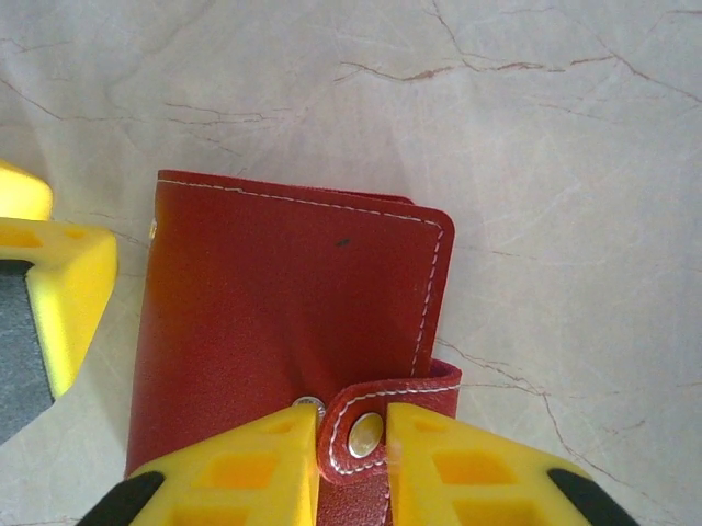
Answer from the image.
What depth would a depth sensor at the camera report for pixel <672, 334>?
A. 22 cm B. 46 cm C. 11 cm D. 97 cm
C. 11 cm
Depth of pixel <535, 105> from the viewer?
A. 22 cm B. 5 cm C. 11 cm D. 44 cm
C. 11 cm
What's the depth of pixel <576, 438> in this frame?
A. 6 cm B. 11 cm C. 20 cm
B. 11 cm
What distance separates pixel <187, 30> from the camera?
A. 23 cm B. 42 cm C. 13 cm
C. 13 cm
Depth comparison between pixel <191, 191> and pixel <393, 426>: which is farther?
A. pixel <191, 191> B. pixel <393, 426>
A. pixel <191, 191>
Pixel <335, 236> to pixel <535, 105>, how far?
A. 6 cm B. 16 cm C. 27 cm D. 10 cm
A. 6 cm
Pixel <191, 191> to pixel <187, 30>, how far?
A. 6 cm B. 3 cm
A. 6 cm
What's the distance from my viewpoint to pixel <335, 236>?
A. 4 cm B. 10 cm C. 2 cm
B. 10 cm
